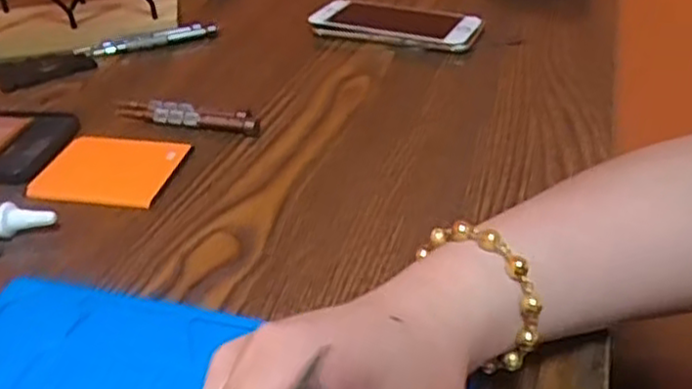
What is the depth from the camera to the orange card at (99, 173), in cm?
44.9
